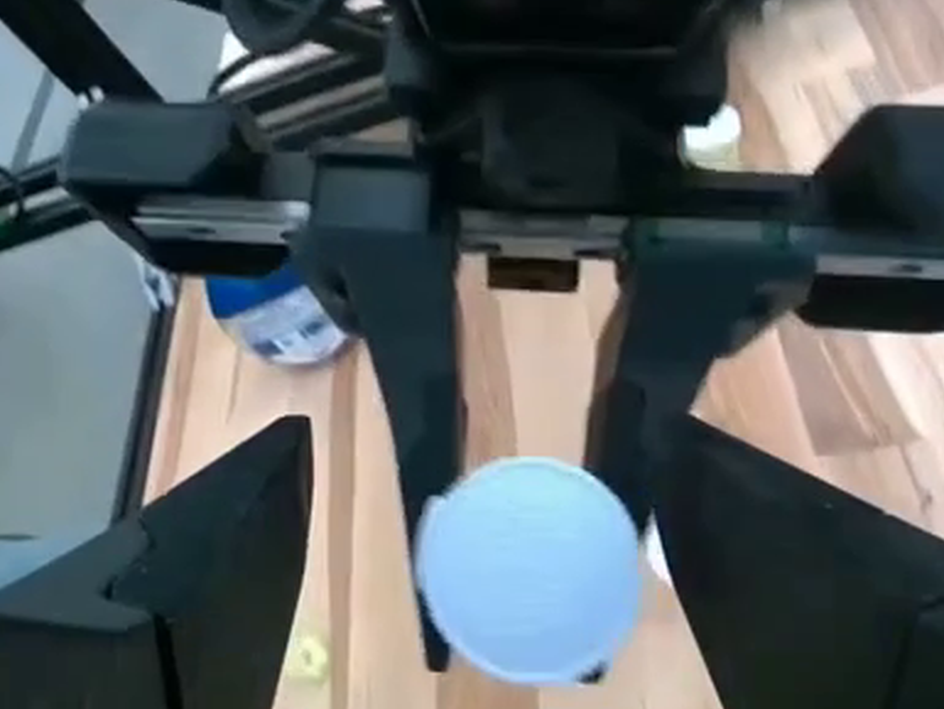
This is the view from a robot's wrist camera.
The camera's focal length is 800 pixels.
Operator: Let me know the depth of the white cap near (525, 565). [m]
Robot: 0.098 m
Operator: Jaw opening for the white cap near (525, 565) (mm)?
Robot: 27 mm
